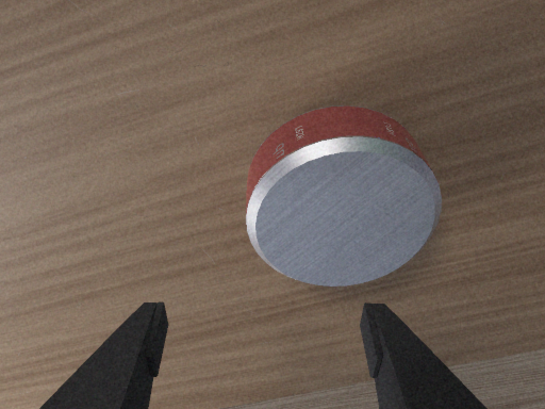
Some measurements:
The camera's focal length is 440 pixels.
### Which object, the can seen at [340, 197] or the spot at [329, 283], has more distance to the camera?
Looks like the spot at [329, 283].

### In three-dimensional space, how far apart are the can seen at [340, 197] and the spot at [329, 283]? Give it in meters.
~0.053m

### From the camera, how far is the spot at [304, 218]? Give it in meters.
I'd say 0.188m.

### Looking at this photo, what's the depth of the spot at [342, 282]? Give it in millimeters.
214mm, roughly.

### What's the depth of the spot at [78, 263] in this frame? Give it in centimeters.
Estimated at 25.0cm.

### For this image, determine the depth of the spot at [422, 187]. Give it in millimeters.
Somewhere near 179mm.

